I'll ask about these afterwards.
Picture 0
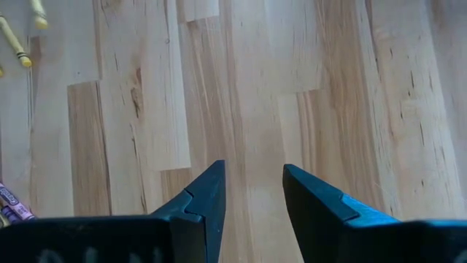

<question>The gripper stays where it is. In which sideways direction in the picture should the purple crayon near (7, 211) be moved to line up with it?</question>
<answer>right</answer>
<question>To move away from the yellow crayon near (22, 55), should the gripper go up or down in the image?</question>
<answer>down</answer>
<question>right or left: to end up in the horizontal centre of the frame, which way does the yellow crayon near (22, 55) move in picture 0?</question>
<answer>right</answer>
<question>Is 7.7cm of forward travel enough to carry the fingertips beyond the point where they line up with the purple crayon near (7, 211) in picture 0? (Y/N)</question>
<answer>N</answer>
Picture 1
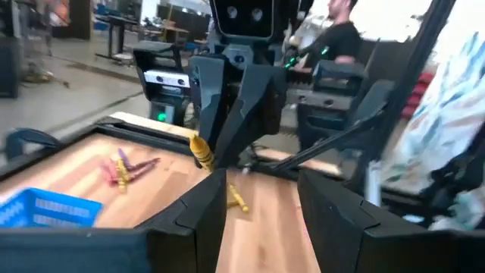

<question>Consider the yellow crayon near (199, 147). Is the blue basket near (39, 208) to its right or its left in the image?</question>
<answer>left</answer>
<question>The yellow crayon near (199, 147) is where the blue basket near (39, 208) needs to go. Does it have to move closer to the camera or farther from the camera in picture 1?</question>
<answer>closer</answer>
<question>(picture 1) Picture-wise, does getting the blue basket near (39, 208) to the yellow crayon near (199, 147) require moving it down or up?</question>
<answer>up</answer>
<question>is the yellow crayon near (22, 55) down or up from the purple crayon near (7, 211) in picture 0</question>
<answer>up</answer>
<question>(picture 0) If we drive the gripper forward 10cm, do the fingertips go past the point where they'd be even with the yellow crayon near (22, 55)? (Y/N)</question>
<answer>N</answer>
